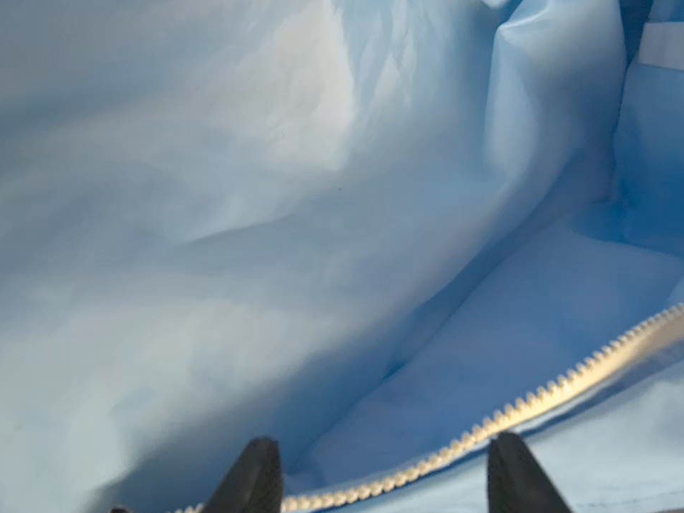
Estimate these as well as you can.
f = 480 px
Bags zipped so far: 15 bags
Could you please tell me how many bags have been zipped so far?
15 bags
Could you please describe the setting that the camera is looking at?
The camera is looking closely into an open item made of smooth, light blue fabric.
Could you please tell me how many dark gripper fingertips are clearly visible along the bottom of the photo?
Two
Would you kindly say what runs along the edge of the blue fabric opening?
A row of zipper teeth
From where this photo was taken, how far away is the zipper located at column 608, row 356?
5.7 in.
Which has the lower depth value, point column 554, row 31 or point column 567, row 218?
Point column 554, row 31.
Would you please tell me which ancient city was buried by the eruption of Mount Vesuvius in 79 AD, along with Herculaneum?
Pompeii
